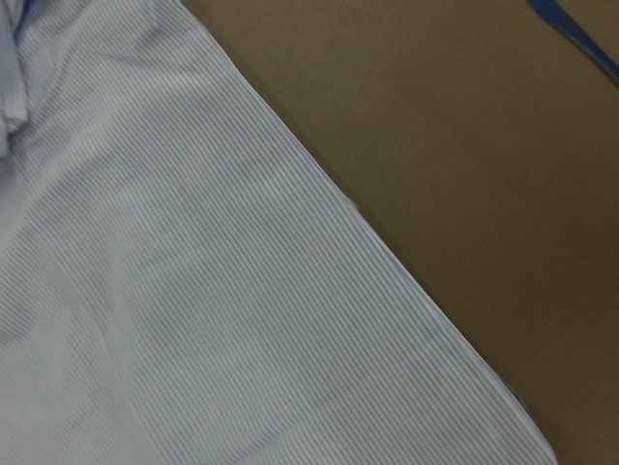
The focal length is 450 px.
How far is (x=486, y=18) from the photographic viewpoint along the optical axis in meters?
0.214

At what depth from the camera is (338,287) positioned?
21.4 centimetres

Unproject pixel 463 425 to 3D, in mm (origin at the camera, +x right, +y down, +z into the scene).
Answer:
(66, 84, 193)

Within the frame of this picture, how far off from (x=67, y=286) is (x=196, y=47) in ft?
0.493

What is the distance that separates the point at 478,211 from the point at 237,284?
122 millimetres

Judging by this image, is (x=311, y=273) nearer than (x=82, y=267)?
Yes

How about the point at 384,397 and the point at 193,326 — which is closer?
the point at 384,397

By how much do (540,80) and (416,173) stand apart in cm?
7.0

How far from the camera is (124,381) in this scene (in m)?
0.233

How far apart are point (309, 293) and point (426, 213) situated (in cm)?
6.8

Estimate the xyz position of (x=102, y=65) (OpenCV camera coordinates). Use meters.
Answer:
(-0.120, -0.096, 0.258)

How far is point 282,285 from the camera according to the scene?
22.1 cm

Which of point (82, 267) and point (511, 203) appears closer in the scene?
point (511, 203)

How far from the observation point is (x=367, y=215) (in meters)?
0.221

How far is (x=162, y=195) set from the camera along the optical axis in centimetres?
23.5

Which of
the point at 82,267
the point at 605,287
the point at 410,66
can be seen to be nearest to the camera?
the point at 605,287

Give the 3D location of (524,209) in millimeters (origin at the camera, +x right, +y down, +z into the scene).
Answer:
(97, -10, 204)

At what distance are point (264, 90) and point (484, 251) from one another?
0.138 m

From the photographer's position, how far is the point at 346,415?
0.208 m

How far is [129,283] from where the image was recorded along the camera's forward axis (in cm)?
23.5

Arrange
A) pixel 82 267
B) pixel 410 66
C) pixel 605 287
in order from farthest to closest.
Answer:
pixel 82 267 > pixel 410 66 > pixel 605 287

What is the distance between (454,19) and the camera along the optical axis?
21.7 centimetres

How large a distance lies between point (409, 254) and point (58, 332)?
193 millimetres
